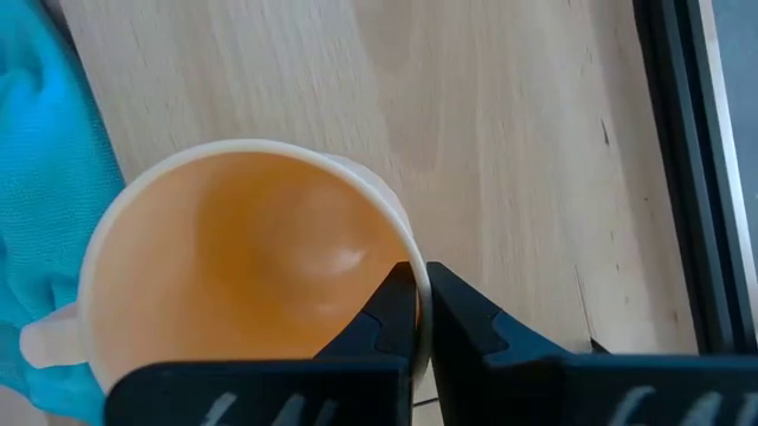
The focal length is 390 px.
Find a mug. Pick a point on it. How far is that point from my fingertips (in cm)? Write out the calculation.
Where the fingertips would meet: pixel (423, 279), depth ~ 10.9 cm
Mug: pixel (251, 240), depth ~ 13.0 cm
Forward = object depth - fingertip depth = 13.0 - 10.9 = 2.1 cm
Right of the fingertips ~ -5.6 cm
Down from the fingertips ~ -1.0 cm
Distance = sqrt(forward**2 + right**2 + down**2) = sqrt(2.1**2 + (-5.6)**2 + (-1.0)**2) = 6.1 cm
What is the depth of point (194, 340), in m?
0.109
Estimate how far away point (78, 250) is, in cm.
19.1
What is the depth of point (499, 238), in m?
0.187
